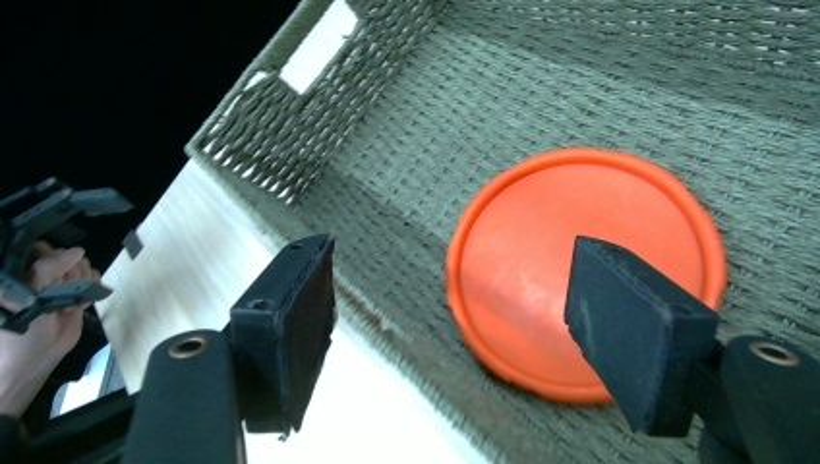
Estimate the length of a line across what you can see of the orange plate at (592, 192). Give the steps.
Actual size ≈ 14.8 cm
Edge pixels: (476, 353), (678, 180)
Size in the image = √((678 − 476)² + (353 − 180)²) = 266 px
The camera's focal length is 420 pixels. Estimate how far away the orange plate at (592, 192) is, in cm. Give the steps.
Depth = focal length × actual size / size in the image = 420 × 14.8 / 266 = 23.4 cm
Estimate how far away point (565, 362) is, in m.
0.228
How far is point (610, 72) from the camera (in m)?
0.295
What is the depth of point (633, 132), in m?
0.272
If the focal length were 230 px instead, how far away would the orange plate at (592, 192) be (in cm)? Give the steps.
Depth = focal length × actual size / size in the image = 230 × 14.8 / 266 = 12.8 cm
